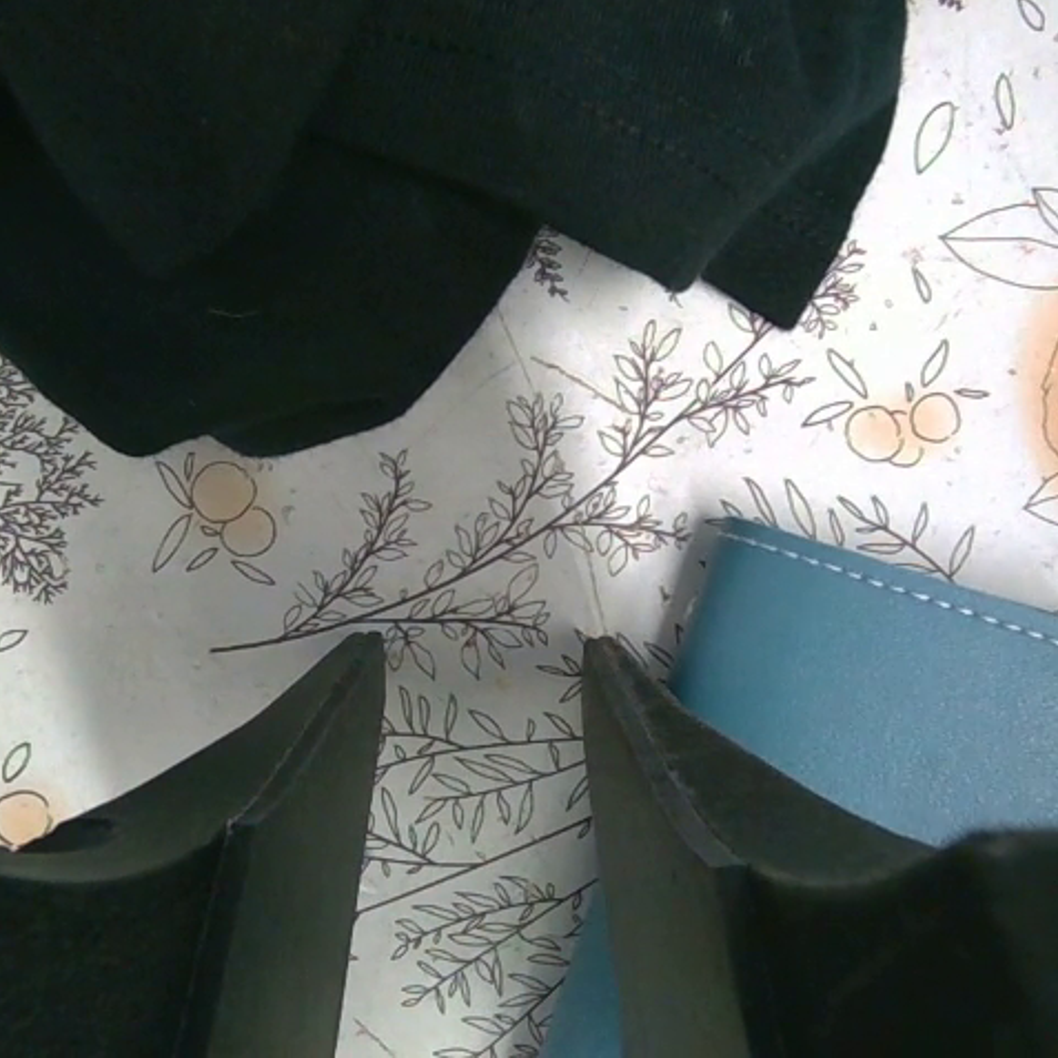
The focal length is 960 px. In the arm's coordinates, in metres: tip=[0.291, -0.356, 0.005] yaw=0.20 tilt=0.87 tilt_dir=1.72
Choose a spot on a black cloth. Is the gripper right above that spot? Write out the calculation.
Black cloth: pixel (216, 191)
Where the gripper would land: (484, 652)
Error right in the picture ≈ -0.026 m
Error up in the picture ≈ 0.048 m
Picture right, in the arm's axes = (cos(yaw), sin(yaw)) = (cos(0.20), sin(0.20)) = (0.980, 0.199)
Picture up, in the arm's axes = (-sin(yaw), cos(yaw)) = (-0.199, 0.980)
Move = error right × picture right + error up × picture up = -0.026 × (0.980, 0.199) + 0.048 × (-0.199, 0.980) = (-0.035, 0.042) m
Goal = tip + move = (0.291, -0.356) + (-0.035, 0.042) = (0.256, -0.314) m
Distance to move = √((-0.035)² + 0.042²) = 0.055 m
Lined up (within 0.02 m)? 0.055 ≥ 0.02, so no
